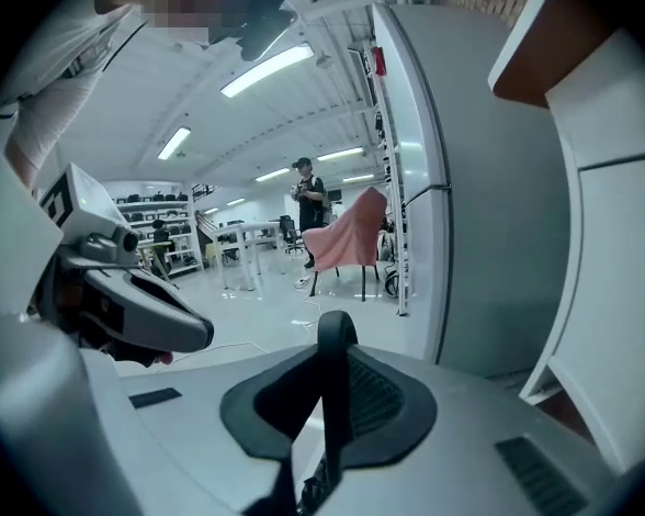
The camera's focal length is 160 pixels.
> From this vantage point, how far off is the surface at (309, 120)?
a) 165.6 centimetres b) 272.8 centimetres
b
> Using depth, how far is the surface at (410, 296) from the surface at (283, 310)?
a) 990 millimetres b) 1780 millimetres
a
